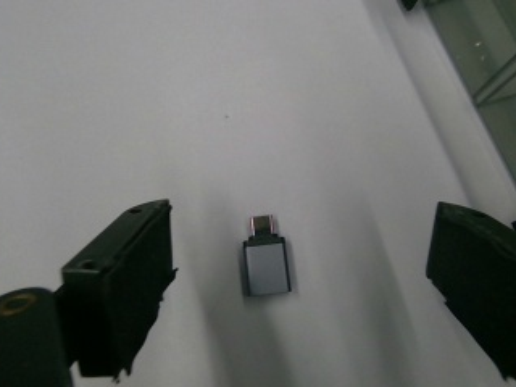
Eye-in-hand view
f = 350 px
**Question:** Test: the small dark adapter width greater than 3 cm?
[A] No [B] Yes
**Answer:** [A] No

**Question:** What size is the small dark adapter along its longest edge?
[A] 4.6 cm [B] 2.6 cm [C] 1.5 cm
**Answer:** [B] 2.6 cm

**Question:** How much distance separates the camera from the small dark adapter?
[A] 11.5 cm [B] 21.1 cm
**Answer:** [A] 11.5 cm

